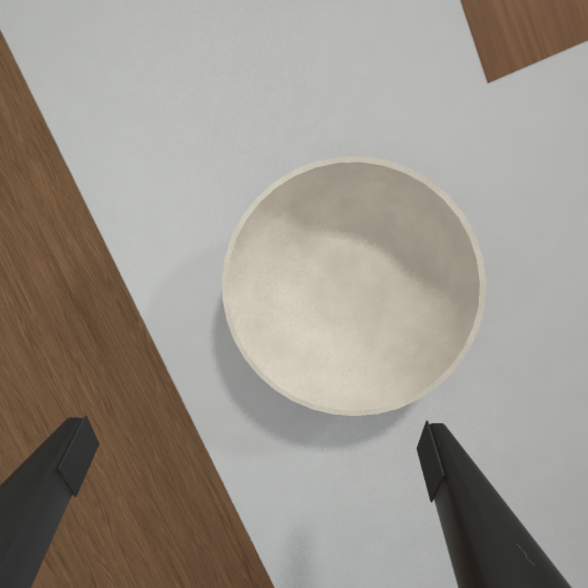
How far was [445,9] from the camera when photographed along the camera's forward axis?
9.08 inches

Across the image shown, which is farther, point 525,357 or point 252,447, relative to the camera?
point 252,447

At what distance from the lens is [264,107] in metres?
0.255

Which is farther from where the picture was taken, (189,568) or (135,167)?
(189,568)

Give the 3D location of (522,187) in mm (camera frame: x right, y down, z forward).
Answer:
(133, -62, 236)

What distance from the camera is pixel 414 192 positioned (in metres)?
0.217

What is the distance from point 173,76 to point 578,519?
383 millimetres

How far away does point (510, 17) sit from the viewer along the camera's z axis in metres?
0.225

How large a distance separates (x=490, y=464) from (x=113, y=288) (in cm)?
119.6

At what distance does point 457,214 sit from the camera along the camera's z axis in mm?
203

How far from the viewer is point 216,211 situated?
270 millimetres

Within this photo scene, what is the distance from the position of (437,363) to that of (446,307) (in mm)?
33

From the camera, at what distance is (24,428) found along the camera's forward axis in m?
1.368

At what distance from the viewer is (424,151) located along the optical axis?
0.796 feet

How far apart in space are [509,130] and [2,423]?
5.540 ft

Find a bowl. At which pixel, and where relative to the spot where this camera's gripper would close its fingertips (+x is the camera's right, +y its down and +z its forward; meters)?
(354, 286), offset (0.050, -0.050, 0.124)

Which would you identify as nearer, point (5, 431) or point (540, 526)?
point (540, 526)

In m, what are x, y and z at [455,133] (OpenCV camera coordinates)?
(0.095, -0.094, 0.238)
